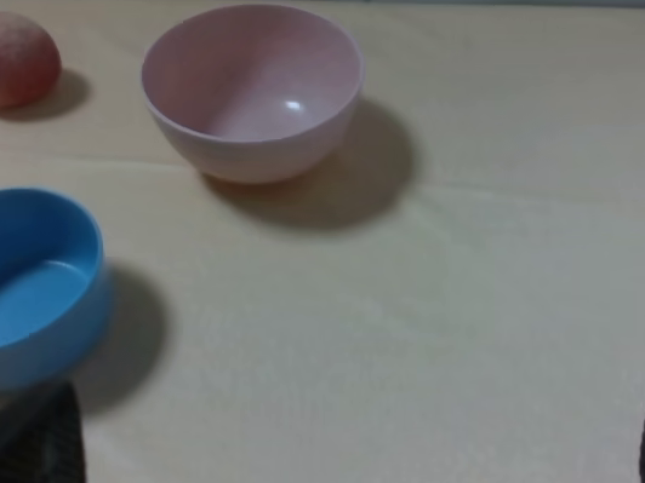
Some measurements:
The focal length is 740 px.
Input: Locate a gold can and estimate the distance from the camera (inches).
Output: Not found.
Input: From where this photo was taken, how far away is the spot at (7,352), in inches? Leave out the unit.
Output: 15.1
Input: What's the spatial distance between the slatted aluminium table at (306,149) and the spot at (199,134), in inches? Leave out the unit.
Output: Not in view.
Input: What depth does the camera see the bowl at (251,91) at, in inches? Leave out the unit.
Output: 22.3
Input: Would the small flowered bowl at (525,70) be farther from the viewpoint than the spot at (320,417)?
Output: Not found.
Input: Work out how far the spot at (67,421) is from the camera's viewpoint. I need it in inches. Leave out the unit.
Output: 4.0
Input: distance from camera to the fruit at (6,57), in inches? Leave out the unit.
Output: 21.2
